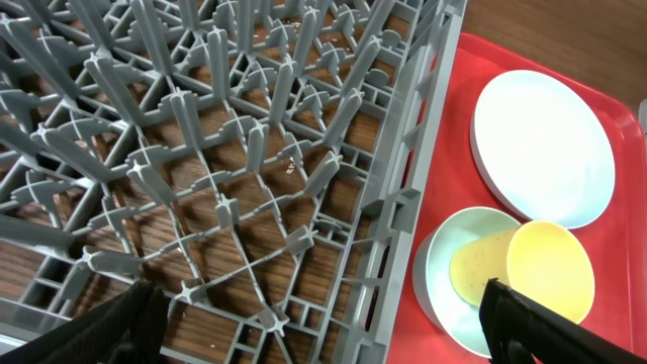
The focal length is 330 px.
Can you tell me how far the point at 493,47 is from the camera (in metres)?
0.385

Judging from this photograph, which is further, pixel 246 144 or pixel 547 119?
pixel 547 119

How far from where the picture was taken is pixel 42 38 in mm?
248

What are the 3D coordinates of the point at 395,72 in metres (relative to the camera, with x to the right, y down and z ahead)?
(0.076, -0.118, 0.350)

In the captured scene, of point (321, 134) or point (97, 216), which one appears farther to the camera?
point (321, 134)

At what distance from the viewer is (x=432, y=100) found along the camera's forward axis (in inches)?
9.26

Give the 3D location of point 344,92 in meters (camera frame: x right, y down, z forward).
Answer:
(0.019, -0.086, 0.314)

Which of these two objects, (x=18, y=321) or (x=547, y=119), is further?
(x=547, y=119)

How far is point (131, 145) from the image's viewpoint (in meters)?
0.268

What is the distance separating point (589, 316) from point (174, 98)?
1.411 feet

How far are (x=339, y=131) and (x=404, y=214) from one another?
0.097m

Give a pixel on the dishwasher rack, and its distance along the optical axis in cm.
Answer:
(253, 152), 23.3 cm

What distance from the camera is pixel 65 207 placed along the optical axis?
0.817 ft

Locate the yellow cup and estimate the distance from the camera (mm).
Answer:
(546, 269), 235 mm

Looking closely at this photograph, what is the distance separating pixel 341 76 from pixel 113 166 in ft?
0.715

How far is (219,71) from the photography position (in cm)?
25.1

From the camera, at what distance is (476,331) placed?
11.48 inches

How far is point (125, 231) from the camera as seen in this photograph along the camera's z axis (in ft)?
0.834

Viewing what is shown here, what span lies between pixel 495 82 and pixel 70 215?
424 millimetres
